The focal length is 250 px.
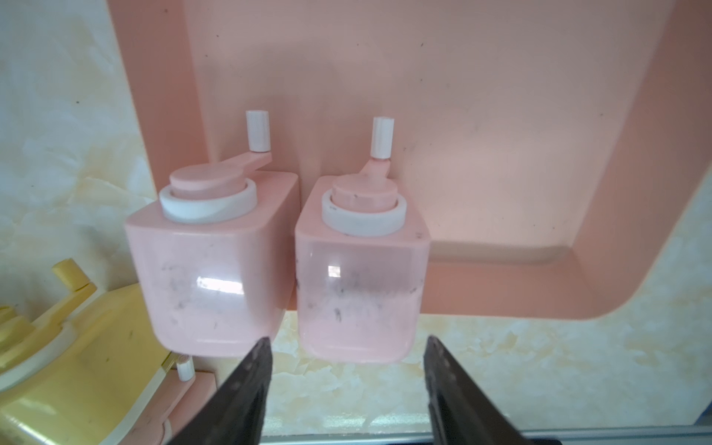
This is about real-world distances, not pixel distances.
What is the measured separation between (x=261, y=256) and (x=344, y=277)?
0.107 ft

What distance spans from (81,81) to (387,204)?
187 mm

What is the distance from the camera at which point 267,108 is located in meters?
0.145

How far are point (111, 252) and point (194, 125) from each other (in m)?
0.123

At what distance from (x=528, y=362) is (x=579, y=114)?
0.662ft

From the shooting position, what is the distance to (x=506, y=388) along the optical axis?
242 mm

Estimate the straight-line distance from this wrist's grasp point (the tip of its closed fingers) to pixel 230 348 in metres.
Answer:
0.054

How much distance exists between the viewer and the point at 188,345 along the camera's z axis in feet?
0.353

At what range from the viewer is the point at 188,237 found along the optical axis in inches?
3.48

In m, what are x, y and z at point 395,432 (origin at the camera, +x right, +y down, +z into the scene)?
(0.051, 0.221, 0.269)

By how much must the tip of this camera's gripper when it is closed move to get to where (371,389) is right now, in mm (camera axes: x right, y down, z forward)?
(23, 110, 147)

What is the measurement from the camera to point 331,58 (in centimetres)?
13.5

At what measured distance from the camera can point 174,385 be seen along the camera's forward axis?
0.210m

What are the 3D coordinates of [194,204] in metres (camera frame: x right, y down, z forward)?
(-0.055, -0.003, 0.089)

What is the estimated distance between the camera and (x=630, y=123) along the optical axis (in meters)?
0.146

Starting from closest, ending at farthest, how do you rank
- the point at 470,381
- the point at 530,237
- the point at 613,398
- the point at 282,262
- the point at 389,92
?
the point at 470,381
the point at 282,262
the point at 389,92
the point at 530,237
the point at 613,398

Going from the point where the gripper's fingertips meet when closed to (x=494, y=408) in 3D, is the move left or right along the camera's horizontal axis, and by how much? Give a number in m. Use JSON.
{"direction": "right", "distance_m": 0.040}

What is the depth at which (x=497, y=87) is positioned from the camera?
0.141 m

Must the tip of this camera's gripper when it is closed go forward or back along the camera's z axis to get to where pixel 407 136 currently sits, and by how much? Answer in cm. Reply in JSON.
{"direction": "forward", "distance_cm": 5.5}

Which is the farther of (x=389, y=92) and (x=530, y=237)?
(x=530, y=237)

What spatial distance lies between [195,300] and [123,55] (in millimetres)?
97

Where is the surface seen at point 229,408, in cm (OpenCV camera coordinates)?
(-3.0, 4.6, 6.3)

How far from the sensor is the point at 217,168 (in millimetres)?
104

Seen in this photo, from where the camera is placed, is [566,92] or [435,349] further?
[566,92]

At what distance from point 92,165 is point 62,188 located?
3.0 cm

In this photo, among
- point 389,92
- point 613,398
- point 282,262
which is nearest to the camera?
point 282,262

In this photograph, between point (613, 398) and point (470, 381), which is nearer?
point (470, 381)
